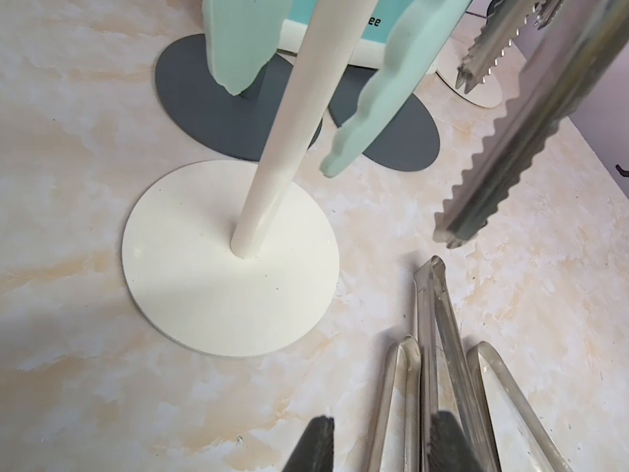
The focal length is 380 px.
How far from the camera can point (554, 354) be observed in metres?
0.33

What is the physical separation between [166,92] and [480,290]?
1.008ft

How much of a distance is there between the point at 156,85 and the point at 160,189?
0.09 m

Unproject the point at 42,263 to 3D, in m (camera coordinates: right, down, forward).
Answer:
(-0.140, 0.013, 0.227)

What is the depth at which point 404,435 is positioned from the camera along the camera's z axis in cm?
24.5

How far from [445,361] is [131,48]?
0.33 meters

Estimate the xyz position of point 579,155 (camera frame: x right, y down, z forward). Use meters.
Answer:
(0.442, -0.125, 0.554)

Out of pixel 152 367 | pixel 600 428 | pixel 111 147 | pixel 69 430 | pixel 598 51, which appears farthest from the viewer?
pixel 600 428

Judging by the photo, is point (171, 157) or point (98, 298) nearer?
point (98, 298)

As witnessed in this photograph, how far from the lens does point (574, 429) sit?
0.29 meters

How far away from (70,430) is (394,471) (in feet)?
0.57

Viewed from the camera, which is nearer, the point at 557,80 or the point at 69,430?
the point at 557,80

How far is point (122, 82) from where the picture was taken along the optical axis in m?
0.30

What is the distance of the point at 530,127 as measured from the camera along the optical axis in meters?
0.08

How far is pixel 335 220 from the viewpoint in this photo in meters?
0.31

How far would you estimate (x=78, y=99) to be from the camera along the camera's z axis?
0.924ft

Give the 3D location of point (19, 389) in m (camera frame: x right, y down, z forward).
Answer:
(-0.132, 0.066, 0.200)

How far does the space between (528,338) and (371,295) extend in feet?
0.55

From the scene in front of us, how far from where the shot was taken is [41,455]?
191mm

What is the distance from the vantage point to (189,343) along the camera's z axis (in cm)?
22.9

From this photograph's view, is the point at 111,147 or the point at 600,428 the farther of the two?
the point at 600,428

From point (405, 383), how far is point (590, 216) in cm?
40.8

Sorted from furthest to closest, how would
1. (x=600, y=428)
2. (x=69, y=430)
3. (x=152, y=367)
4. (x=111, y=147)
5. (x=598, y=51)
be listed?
(x=600, y=428) → (x=111, y=147) → (x=152, y=367) → (x=69, y=430) → (x=598, y=51)
